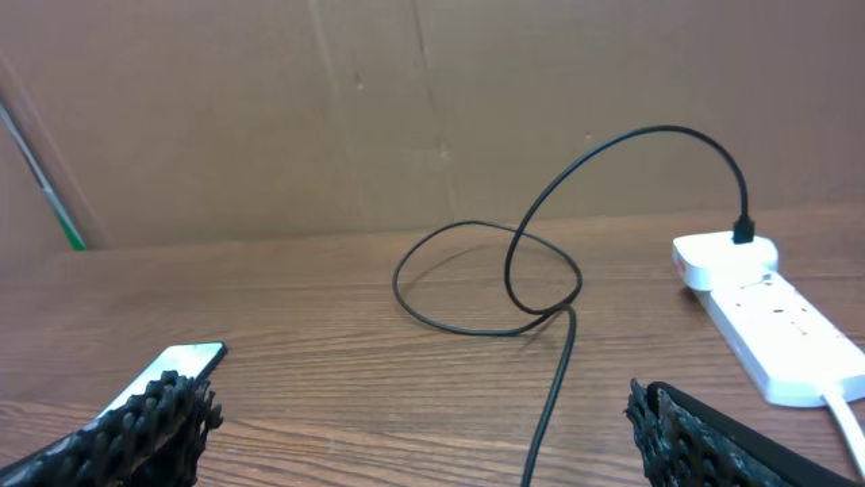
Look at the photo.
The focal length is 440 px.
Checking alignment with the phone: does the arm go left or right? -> That's left.
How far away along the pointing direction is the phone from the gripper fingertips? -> 28.2 cm forward.
